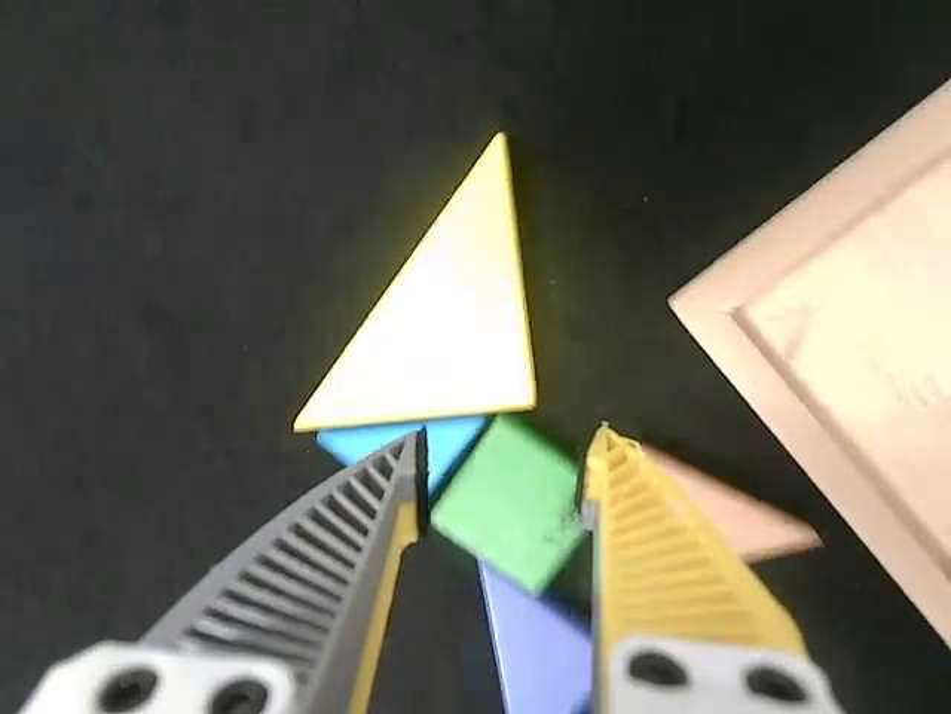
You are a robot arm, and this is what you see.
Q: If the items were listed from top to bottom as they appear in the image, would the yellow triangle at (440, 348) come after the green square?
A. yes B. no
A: B
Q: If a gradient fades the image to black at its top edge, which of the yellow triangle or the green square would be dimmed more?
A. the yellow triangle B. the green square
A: A
